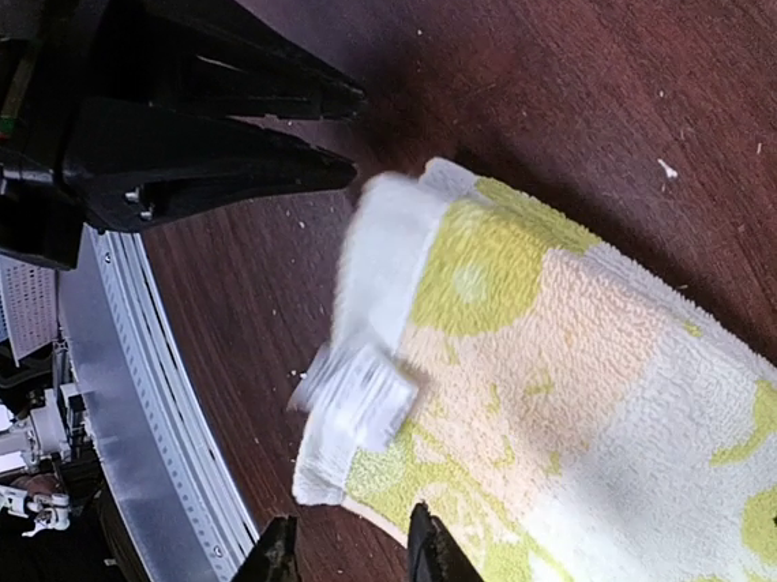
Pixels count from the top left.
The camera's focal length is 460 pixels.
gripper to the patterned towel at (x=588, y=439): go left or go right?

I'd say right.

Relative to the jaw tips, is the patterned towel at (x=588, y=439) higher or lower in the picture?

The patterned towel at (x=588, y=439) is higher in the picture.

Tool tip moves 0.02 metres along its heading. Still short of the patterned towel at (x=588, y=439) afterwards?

nope

